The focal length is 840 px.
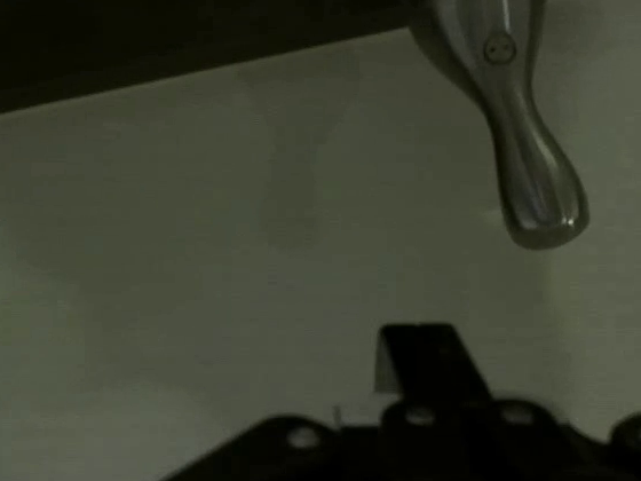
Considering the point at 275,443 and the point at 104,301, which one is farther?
the point at 104,301

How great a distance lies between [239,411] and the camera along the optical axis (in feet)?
1.286

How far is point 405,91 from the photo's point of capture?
16.61 inches

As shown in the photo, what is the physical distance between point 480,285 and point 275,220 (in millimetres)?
103

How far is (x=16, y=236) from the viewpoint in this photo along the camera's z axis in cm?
41.2

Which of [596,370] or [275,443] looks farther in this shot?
[596,370]

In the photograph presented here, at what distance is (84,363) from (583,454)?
31.8 cm

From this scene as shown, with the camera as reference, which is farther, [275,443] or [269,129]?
[269,129]

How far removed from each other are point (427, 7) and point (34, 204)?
0.714 feet

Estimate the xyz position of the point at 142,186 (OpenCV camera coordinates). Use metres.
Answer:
(-0.089, -0.027, 0.415)

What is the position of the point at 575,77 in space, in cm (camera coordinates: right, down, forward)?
(12.3, -7.8, 42.3)

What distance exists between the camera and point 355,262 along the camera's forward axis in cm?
40.5

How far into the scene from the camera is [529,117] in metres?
0.286

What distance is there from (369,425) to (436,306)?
0.894 ft

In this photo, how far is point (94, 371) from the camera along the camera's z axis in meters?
0.397

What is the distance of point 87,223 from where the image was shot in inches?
16.22

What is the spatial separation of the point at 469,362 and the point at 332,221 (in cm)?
26.1

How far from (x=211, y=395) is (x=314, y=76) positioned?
165 mm

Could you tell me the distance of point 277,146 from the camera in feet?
1.371

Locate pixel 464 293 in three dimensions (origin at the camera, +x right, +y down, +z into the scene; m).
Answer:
(0.068, 0.026, 0.402)

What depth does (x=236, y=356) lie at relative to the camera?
0.397m
